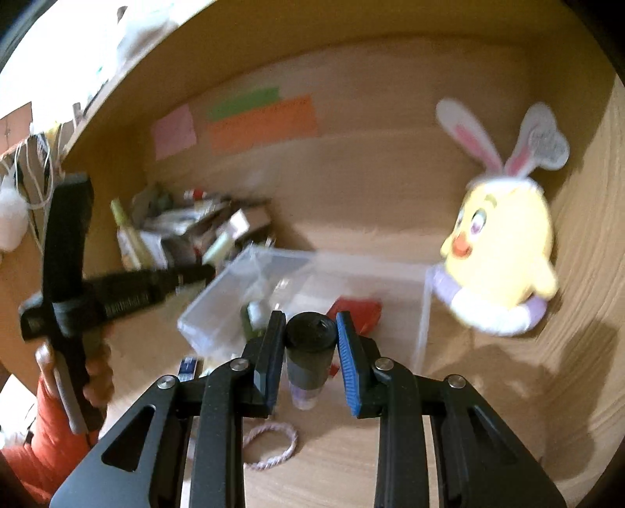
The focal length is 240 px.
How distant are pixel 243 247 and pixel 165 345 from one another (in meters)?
0.212

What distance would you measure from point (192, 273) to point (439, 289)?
24.3 centimetres

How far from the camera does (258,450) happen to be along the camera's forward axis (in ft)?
0.599

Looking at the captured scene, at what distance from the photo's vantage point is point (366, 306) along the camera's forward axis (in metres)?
0.277

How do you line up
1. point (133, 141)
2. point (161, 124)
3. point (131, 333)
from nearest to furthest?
1. point (131, 333)
2. point (161, 124)
3. point (133, 141)

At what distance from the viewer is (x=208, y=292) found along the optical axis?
0.945ft

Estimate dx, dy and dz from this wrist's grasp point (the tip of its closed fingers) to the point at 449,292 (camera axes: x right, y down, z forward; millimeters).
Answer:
(143, -3, 83)

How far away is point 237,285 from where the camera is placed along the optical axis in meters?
0.338

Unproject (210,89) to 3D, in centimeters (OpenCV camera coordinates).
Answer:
(-16.8, -29.6, 31.8)

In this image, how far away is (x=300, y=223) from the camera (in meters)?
0.421

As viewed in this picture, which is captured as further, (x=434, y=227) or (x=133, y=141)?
(x=133, y=141)

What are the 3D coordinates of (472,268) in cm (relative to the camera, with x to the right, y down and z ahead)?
(16.7, 0.8, 20.4)

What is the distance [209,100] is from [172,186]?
235mm

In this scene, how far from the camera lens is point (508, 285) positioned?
0.562ft

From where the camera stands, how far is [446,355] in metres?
0.230

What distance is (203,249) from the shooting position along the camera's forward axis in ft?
1.300

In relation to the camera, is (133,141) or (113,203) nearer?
(113,203)

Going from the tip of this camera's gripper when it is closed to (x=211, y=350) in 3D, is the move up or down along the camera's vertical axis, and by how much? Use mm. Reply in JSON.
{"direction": "down", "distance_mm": 70}

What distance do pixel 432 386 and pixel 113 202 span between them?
48.8 cm

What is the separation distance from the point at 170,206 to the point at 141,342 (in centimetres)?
32.2

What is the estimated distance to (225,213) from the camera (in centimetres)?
37.7

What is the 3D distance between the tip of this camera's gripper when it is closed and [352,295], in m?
0.208

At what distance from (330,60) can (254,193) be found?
0.863 feet

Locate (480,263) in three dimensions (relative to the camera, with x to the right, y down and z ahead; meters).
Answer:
(0.171, 0.003, 0.194)

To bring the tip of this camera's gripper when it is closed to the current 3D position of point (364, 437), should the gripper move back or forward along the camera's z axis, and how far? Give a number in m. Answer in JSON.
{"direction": "forward", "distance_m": 0.050}

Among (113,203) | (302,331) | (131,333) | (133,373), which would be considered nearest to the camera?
(302,331)
